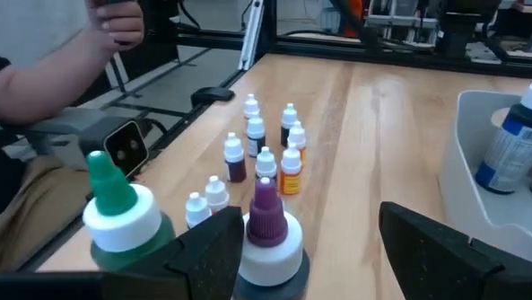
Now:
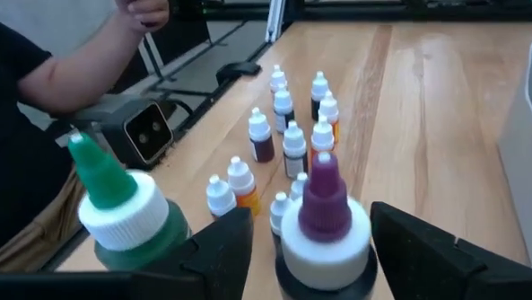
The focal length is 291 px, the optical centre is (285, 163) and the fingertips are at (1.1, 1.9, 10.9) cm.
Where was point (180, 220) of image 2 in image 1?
[170, 229]
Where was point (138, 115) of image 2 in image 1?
[117, 132]
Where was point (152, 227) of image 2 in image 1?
[148, 233]
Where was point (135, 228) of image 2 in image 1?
[132, 233]
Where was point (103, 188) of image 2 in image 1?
[110, 196]
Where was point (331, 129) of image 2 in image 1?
[299, 155]
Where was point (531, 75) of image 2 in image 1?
[460, 118]
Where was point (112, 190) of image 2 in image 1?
[117, 199]
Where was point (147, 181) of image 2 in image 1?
[147, 194]
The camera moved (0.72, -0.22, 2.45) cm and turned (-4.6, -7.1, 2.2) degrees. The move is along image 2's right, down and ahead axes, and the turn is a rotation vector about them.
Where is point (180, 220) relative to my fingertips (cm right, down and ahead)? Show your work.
In image 1: (170, 229)
Lens distortion: small
Corrected for the turn = (170, 229) rotated by (4.6, 7.1, -2.2) degrees = (213, 206)
Disparity in x = 213 - 180 = 33 px
Pixels from centre = 213 - 285 = -72 px
Depth = (focal length * move right - pixels from centre * move ahead) / disparity = (291 * 0.72 - (-72) * 2.45) / 33 = (209.52 - (-176.4)) / 33 = 385.92 / 33 = 11.7 cm
Right of the camera = (x - centre x) * depth / focal length = (180 - 285) * 11.7 / 291 = -4.2 cm
Down from the camera = (y - centre y) * depth / focal length = (220 - 163) * 11.7 / 291 = 2.3 cm
From the fingertips = (right, down, depth) - fingertips = (-4.2, 2.3, 11.7) - (1.1, 1.9, 10.9) = (-5.3, 0.4, 0.8) cm
If I closed now, would that point be between the fingertips? no
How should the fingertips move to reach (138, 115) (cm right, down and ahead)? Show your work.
In image 1: (117, 132)
Lens distortion: small
Corrected for the turn = (117, 132) rotated by (4.6, 7.1, -2.2) degrees = (159, 116)
Disparity in x = 159 - 138 = 21 px
Pixels from centre = 159 - 285 = -126 px
Depth = (focal length * move right - pixels from centre * move ahead) / disparity = (291 * 0.72 - (-126) * 2.45) / 21 = (209.52 - (-308.7)) / 21 = 518.22 / 21 = 24.7 cm
Right of the camera = (x - centre x) * depth / focal length = (138 - 285) * 24.7 / 291 = -12.5 cm
Down from the camera = (y - centre y) * depth / focal length = (115 - 163) * 24.7 / 291 = -4.1 cm
From the fingertips = (right, down, depth) - fingertips = (-12.5, -4.1, 24.7) - (1.1, 1.9, 10.9) = (-13.6, -6.0, 13.8) cm
If I closed now, would that point be between the fingertips? no
